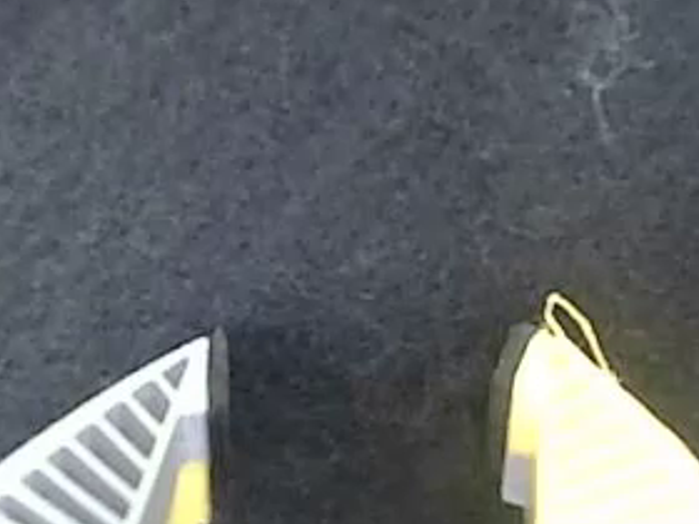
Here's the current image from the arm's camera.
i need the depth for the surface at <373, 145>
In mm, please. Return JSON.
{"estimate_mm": 111}
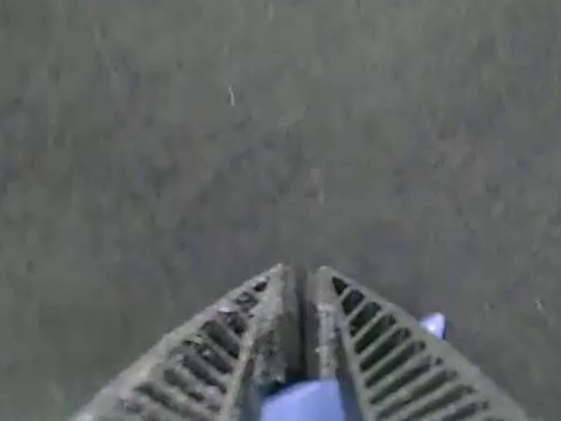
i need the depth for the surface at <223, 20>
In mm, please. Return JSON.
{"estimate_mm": 145}
